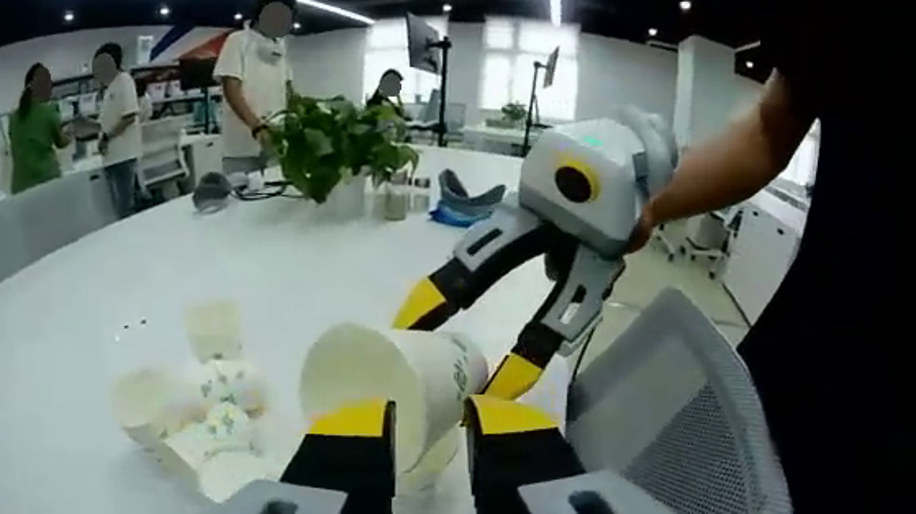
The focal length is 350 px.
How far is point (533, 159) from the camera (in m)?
0.19
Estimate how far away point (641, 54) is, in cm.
429.5
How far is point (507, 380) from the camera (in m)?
0.17
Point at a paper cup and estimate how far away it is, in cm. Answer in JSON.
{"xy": [213, 323], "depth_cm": 32.6}
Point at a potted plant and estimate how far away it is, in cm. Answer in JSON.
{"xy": [338, 143], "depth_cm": 75.6}
